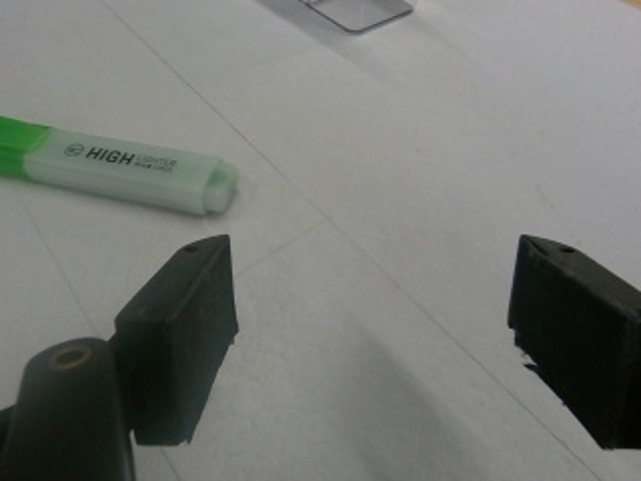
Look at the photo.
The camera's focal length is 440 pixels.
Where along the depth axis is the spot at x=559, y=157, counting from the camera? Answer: 20.7cm or so.
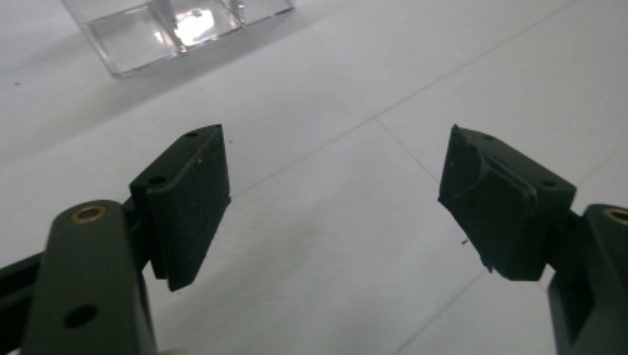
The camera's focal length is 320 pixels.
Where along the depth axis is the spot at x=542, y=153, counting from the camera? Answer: 17.2cm or so.
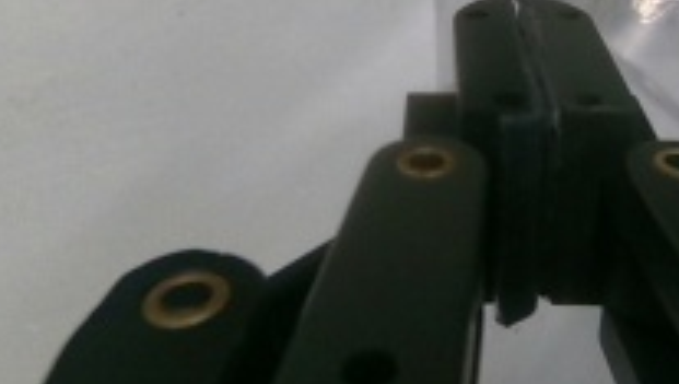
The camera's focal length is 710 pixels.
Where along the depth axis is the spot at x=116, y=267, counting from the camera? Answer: 17.1cm or so.
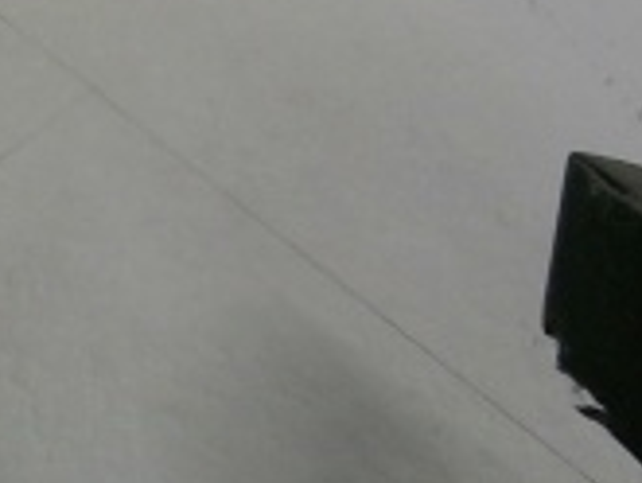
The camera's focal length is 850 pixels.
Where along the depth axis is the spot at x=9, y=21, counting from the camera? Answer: 16.7cm or so.
